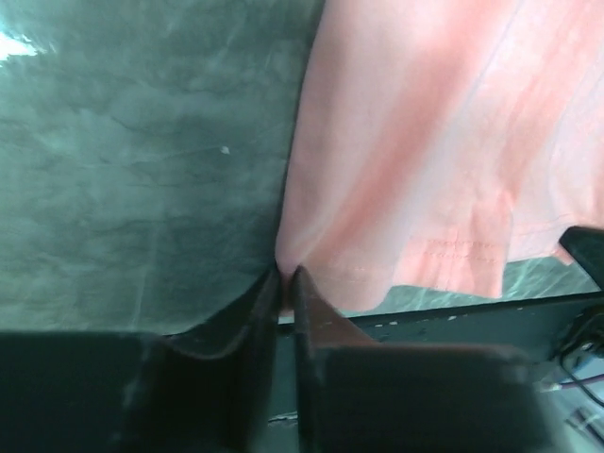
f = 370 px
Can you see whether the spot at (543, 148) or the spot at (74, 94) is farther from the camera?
The spot at (543, 148)
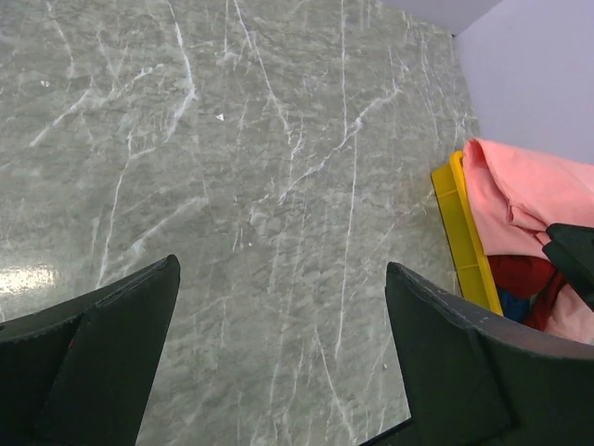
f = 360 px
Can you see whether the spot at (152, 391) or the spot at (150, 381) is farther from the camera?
The spot at (152, 391)
